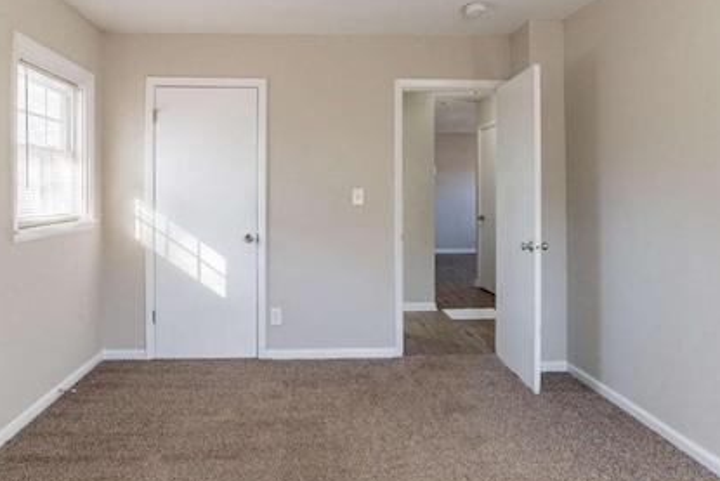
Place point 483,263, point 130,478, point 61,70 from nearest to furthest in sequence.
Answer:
point 130,478
point 61,70
point 483,263

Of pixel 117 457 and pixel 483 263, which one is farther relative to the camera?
pixel 483 263

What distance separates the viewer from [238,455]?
93.8 inches

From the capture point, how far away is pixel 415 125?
5475 millimetres

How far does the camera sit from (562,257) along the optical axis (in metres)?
3.55

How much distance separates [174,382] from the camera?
324 centimetres

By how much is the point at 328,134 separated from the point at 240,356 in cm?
174

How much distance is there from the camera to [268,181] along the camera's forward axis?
3639mm

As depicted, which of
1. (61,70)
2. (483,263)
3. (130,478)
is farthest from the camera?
(483,263)

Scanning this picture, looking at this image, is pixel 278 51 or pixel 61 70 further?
pixel 278 51

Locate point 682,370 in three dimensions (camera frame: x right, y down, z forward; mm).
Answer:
(1519, 608, 2564)

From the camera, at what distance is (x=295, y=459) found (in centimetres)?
237

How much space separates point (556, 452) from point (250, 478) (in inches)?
55.6

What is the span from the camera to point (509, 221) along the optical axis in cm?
355

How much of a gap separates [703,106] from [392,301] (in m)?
2.22

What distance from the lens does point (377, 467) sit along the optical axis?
2.32m

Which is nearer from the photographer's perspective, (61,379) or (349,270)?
(61,379)

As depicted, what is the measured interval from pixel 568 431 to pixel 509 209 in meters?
1.43

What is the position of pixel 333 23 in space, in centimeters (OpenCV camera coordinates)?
(-18, -147, 335)

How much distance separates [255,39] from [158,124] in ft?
3.06

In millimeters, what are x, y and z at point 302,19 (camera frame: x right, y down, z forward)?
(-385, -1462, 3271)

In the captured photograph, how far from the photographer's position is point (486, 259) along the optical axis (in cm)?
653

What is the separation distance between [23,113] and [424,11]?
7.94 feet
